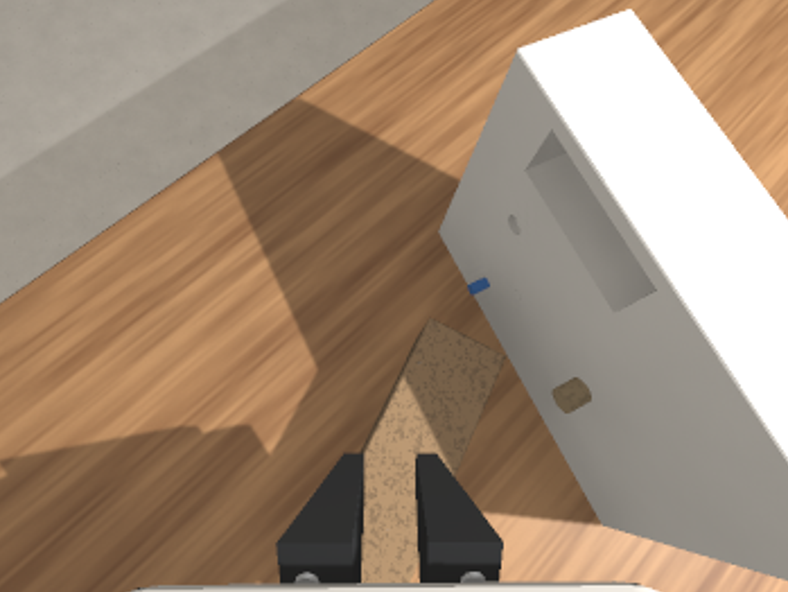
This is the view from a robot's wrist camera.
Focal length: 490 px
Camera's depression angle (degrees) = 72°
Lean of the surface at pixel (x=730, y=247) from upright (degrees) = 90°
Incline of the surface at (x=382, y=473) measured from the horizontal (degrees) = 0°
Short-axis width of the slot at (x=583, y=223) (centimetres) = 2 cm
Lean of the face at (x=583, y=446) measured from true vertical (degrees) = 0°
